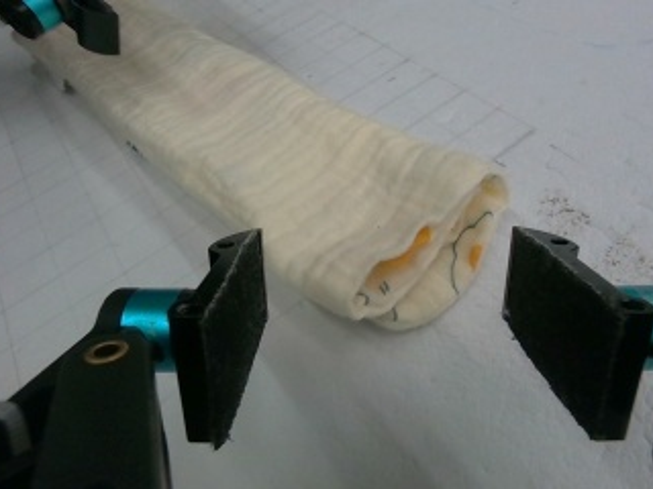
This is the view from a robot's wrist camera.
Distance of the point at [56, 190] from camera < 0.1 m?
No.
Guess how far the point at [268, 41] is from the lens. Answer in metres. Roughly is fine. Just the number.
0.26
Out of the point at [68, 21] and the point at [390, 396], which one is the farther away?
point at [68, 21]
If you stretched a string from the point at [92, 127] straight to the point at [390, 396], how long would it be in metres? Roughly is fine. Just the number.
0.22
